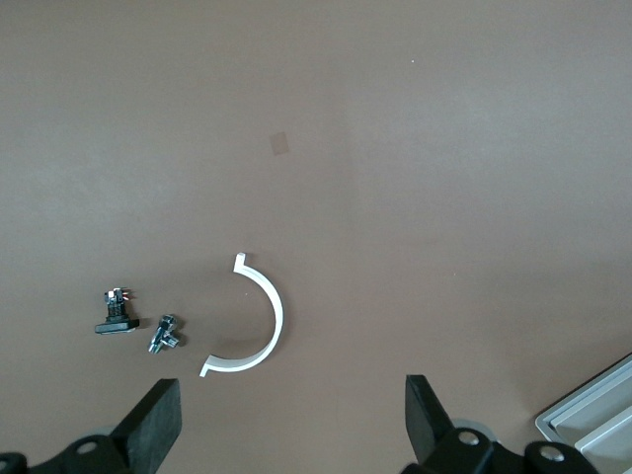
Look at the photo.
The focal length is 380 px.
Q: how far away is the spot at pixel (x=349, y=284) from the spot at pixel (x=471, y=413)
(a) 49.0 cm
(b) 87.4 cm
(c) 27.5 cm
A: (c)
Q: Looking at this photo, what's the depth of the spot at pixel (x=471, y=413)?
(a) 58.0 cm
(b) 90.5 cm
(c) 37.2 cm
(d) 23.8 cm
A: (a)
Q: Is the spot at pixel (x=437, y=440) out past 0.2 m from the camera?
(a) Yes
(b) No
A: (b)
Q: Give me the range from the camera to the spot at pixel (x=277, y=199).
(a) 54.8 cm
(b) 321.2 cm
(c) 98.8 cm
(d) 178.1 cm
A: (a)
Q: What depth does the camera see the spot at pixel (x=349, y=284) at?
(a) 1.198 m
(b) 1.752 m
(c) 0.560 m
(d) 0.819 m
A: (c)
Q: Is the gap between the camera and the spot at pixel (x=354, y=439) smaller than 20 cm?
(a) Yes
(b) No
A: (b)
